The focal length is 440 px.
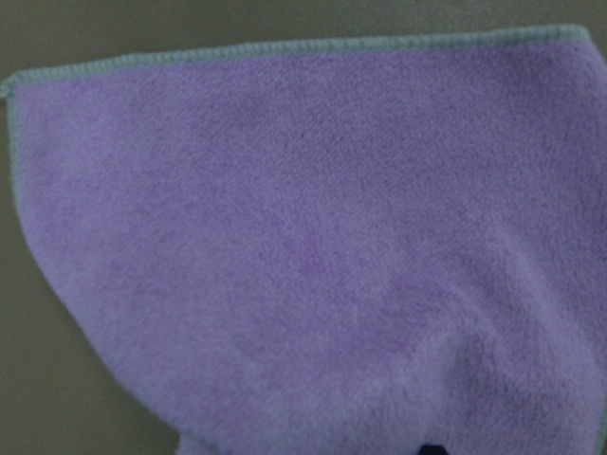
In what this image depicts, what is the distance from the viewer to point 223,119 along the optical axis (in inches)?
6.49

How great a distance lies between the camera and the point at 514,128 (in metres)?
0.158

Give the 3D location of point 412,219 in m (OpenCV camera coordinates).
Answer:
(0.039, -0.002, 0.161)

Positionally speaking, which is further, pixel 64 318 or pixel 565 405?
pixel 64 318

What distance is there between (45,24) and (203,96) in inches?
2.66

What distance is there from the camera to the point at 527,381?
14.9cm

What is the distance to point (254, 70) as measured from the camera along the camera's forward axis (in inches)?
6.42

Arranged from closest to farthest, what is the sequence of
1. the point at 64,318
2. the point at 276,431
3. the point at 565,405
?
the point at 276,431
the point at 565,405
the point at 64,318

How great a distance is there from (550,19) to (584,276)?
0.093m

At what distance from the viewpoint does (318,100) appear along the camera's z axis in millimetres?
162

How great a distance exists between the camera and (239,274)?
0.159m

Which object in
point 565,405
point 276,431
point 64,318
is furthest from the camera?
point 64,318

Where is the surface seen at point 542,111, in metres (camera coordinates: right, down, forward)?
(0.084, -0.041, 0.156)

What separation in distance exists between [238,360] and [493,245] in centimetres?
9.6

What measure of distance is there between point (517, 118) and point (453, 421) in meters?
0.109

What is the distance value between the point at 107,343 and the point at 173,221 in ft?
0.160

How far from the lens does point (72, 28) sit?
167 mm

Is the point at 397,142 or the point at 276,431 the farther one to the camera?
the point at 397,142

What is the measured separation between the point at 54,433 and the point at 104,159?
4.35 inches

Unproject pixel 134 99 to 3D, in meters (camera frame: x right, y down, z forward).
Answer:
(-0.065, -0.048, 0.167)

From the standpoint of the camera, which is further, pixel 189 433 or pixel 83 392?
pixel 83 392

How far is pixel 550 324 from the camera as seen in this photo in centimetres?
15.3

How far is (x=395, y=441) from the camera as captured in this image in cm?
13.4
